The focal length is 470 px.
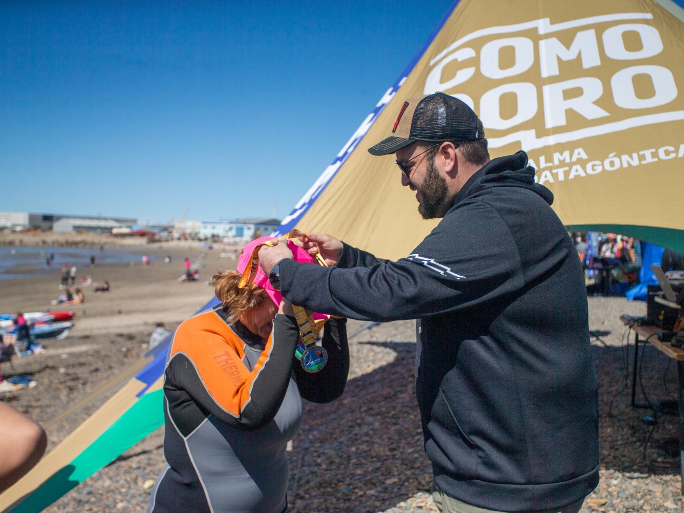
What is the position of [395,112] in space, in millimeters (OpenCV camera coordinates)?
(488, -1318, 4263)

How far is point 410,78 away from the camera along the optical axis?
4562 millimetres

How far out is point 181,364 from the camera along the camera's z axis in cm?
187

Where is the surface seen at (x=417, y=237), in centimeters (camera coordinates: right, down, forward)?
(61, -15, 375)

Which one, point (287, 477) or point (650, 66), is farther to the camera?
point (650, 66)

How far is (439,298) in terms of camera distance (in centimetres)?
144

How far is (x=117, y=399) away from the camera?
3.93m

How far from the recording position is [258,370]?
179cm

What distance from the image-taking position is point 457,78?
409 centimetres

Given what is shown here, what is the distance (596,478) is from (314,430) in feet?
13.1

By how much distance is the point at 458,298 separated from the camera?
1.45 metres

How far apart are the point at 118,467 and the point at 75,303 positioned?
18961 millimetres

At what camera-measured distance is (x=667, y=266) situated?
10227mm

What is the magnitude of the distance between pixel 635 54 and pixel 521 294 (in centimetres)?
331

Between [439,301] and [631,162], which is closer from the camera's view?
[439,301]

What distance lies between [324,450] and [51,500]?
241 centimetres

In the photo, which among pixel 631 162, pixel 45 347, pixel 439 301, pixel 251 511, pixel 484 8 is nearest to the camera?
pixel 439 301

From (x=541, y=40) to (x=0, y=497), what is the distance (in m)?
5.68

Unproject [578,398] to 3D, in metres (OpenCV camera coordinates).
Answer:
(0.79, 0.47, 1.56)

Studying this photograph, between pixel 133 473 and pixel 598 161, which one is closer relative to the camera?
pixel 598 161

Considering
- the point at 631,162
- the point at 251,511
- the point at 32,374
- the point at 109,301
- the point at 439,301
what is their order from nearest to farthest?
the point at 439,301, the point at 251,511, the point at 631,162, the point at 32,374, the point at 109,301

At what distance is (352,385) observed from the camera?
6.61 metres

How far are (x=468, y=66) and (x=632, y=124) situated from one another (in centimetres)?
140
